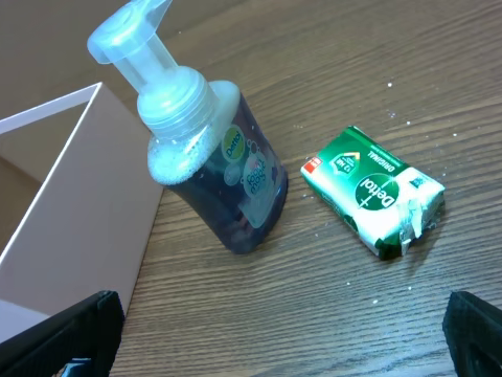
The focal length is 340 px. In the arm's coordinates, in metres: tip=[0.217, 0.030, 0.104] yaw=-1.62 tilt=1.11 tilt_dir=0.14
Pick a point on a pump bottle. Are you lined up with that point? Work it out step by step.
Pump bottle: at (229, 179)
Where the gripper would land if lowered vertically: (354, 374)
Error right in the image ≈ -0.053 m
Error up in the image ≈ 0.101 m
Image right, in the arm's axes = (cos(yaw), sin(yaw)) = (cos(-1.62), sin(-1.62)) = (-0.049, -0.999)
Image up, in the arm's axes = (-sin(yaw), cos(yaw)) = (0.999, -0.049)
Move = error right * image right + error up * image up = -0.053 * (-0.049, -0.999) + 0.101 * (0.999, -0.049) = (0.103, 0.048) m
Goal = tip + move = (0.217, 0.030) + (0.103, 0.048) = (0.320, 0.078) m
Length of the move = sqrt(0.103^2 + 0.048^2) = 0.114 m
Lined up (within 0.02 m)? 0.114 >= 0.02, so no
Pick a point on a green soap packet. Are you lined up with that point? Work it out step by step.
Green soap packet: at (371, 189)
Where the gripper would land if lowered vertically: (354, 374)
Error right in the image ≈ 0.027 m
Error up in the image ≈ 0.099 m
Image right, in the arm's axes = (cos(yaw), sin(yaw)) = (cos(-1.62), sin(-1.62)) = (-0.049, -0.999)
Image up, in the arm's axes = (-sin(yaw), cos(yaw)) = (0.999, -0.049)
Move = error right * image right + error up * image up = 0.027 * (-0.049, -0.999) + 0.099 * (0.999, -0.049) = (0.098, -0.032) m
Goal = tip + move = (0.217, 0.030) + (0.098, -0.032) = (0.315, -0.002) m
Length of the move = sqrt(0.098^2 + (-0.032)^2) = 0.103 m
Lined up (within 0.02 m)? 0.103 >= 0.02, so no
